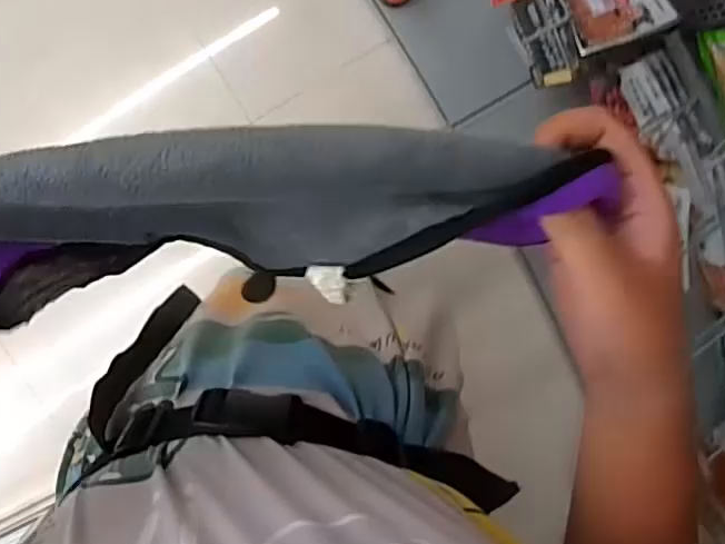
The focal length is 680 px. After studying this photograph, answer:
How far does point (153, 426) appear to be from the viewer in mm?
372

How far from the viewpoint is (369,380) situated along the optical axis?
0.438 metres

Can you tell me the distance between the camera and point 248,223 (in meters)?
0.314

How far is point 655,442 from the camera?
0.316 meters

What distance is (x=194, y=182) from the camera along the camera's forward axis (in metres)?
0.236

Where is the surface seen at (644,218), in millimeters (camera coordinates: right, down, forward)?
(125, -23, 282)

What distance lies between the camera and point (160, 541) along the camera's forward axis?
27.6 centimetres

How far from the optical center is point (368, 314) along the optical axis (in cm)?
53.6

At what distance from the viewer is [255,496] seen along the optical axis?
297 mm

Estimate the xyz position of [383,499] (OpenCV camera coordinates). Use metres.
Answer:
(0.011, 0.102, 0.295)

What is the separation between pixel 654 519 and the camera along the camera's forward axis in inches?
13.09
